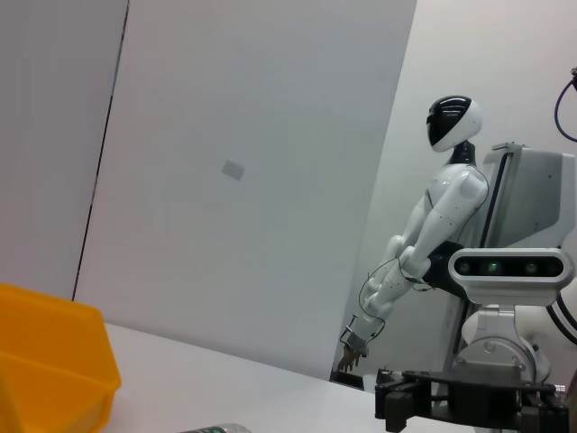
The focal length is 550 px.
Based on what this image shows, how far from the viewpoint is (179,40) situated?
2.581 feet

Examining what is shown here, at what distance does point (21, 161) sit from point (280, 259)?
36.4 centimetres

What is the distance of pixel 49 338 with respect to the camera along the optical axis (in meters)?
0.50

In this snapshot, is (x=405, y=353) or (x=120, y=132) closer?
(x=120, y=132)

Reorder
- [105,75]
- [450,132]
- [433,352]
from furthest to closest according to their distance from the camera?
[433,352], [450,132], [105,75]

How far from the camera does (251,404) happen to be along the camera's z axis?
25.67 inches

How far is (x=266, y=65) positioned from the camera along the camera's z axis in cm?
78.2

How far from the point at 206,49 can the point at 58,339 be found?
46.3 centimetres

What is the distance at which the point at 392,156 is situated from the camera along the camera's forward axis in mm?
2470

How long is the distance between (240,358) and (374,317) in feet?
4.15

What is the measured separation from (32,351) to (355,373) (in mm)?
2058

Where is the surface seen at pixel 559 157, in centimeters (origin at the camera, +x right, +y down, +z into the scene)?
(96.3, -21.5, 193.4)

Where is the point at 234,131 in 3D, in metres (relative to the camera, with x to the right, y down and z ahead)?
(-0.069, -0.127, 0.795)

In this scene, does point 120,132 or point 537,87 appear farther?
point 537,87

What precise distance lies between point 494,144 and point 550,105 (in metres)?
0.29

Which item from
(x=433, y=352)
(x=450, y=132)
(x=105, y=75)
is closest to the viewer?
(x=105, y=75)

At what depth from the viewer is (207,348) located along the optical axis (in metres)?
0.82

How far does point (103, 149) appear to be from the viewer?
809 millimetres

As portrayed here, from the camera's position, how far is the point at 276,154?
0.79 m

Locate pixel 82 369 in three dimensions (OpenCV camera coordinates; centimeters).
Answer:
(-17.9, 13.4, 49.5)

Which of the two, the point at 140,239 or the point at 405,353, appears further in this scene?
the point at 405,353

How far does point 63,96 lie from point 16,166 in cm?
11.3

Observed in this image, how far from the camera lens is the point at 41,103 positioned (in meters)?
0.65
